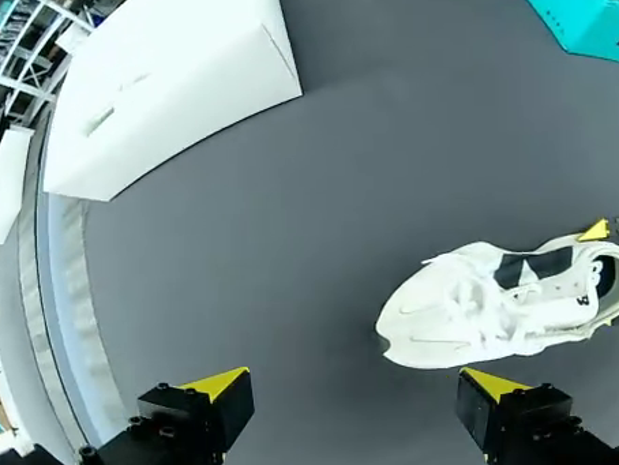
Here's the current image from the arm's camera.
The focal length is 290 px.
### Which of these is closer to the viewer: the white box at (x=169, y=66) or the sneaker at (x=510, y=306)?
the sneaker

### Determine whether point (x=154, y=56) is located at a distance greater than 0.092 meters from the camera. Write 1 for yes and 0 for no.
1

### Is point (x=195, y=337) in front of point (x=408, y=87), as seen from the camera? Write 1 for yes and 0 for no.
0

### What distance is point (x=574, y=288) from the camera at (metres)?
0.149 meters

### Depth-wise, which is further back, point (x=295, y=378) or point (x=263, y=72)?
point (x=295, y=378)

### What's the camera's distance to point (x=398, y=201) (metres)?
0.292 meters

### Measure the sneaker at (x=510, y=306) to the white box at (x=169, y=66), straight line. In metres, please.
0.365 meters

